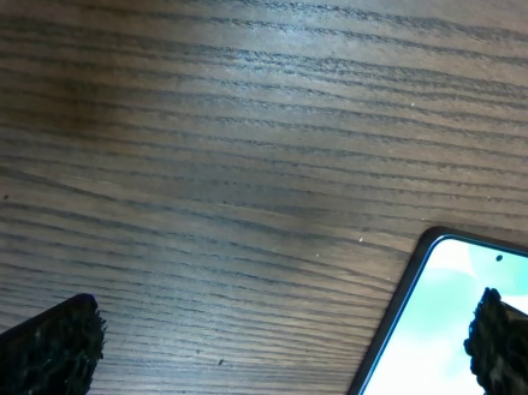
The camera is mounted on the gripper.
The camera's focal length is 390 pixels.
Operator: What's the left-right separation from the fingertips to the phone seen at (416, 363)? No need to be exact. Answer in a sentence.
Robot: The TCP must translate sideways to align with the phone seen at (416, 363), by 6 cm to the right.
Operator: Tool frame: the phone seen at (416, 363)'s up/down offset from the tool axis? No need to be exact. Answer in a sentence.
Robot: To line the gripper up with the phone seen at (416, 363) in its own frame, it must move 9 cm down.
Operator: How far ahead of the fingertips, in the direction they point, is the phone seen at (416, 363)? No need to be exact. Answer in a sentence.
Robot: In the pointing direction, the distance still to close between the jaws and the phone seen at (416, 363) is 6 cm.
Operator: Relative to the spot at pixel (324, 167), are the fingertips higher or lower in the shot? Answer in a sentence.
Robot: In the shot, the fingertips appear lower than the spot at pixel (324, 167).
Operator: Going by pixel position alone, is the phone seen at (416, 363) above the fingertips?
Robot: No.
